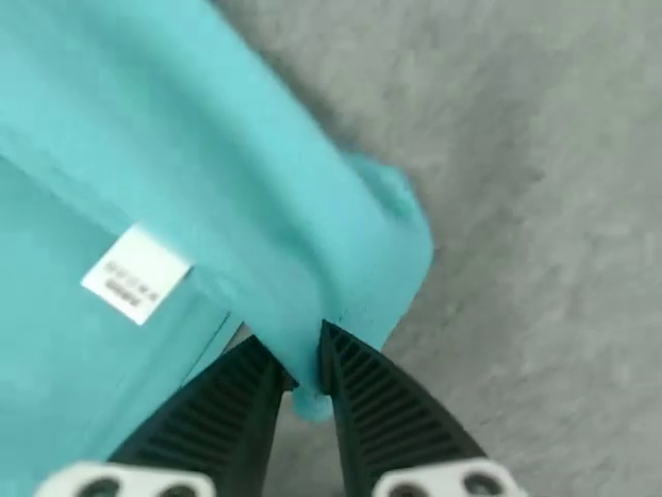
Operator: Estimate the camera's range to the surface at (470, 116). Give it in mm. A rough figure will do. Answer in a sentence.
Robot: That's 197 mm.
Operator: How much extra distance from the camera does the surface at (331, 45) have compared with the surface at (329, 380)? Give it in mm. A rough figure will do. Answer in a sentence.
Robot: Depth difference is 55 mm.
Operator: What's the z-distance of the surface at (213, 414) from the camera? Give it in mm. A rough figure will do. Answer in a sentence.
Robot: I'd say 92 mm.
Operator: Find the distance between the surface at (268, 362) and the camera. Give it in mm. A rough figure will do. Tell me briefly.
Robot: 112 mm from the camera.
Operator: What is the depth value of the surface at (473, 309)? Give it in mm. A rough figure will do. Answer in a sentence.
Robot: I'd say 223 mm.
Operator: distance camera the surface at (513, 232)
Give it in mm. A rough figure will do. Tell me briefly.
Robot: Close to 220 mm.
Operator: how far apart the surface at (329, 380) and the surface at (213, 414)
Give it in mm. A rough figure will do. Tell me briefly.
Robot: 32 mm
Operator: How far do you reckon the surface at (473, 309) is from the surface at (268, 362)? Give it in mm. A rough figure will do. Answer in a sentence.
Robot: It's about 139 mm.
